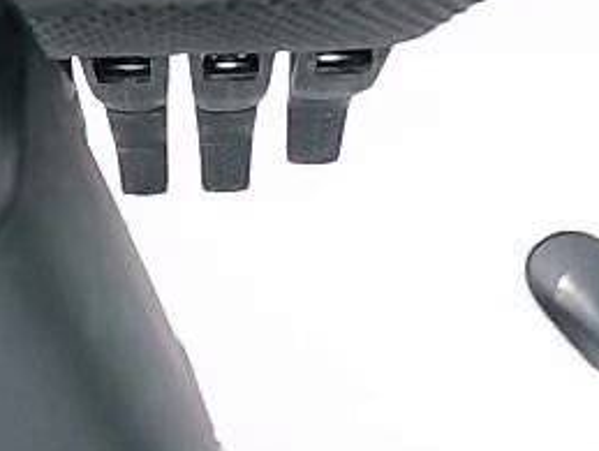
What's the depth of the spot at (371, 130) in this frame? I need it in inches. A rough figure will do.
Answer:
It's 23 inches away.
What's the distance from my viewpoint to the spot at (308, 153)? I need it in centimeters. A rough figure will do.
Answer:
I'd say 17 centimeters.
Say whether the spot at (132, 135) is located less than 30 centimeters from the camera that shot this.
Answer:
yes
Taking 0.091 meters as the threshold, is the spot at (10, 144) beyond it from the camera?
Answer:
no
